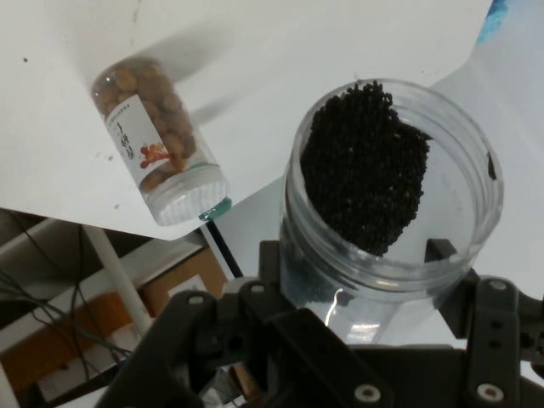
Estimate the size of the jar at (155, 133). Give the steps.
Real size ≈ 13.5 cm
Edge pixels: (118, 62), (198, 215)
Apparent size = √((198 - 118)² + (215 - 62)²) = 173 px
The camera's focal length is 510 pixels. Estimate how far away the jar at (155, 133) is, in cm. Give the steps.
Depth = focal length × real size / apparent size = 510 × 13.5 / 173 = 39.8 cm
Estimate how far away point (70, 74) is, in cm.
38.6
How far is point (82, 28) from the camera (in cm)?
35.2
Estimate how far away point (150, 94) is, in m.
0.40
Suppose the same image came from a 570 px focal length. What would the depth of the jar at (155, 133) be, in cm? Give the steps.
Depth = focal length × real size / apparent size = 570 × 13.5 / 173 = 44.5 cm
